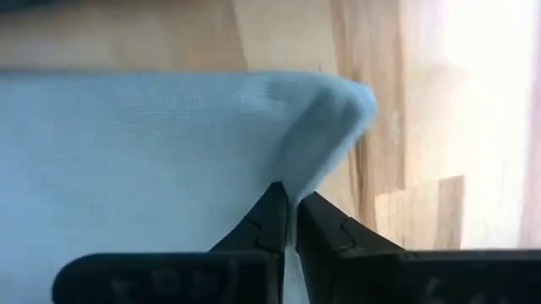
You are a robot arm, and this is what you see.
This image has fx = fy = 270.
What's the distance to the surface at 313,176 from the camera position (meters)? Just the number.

0.115

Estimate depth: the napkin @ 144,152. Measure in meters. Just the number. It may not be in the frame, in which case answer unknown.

0.107

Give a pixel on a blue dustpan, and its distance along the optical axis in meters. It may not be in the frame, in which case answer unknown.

unknown

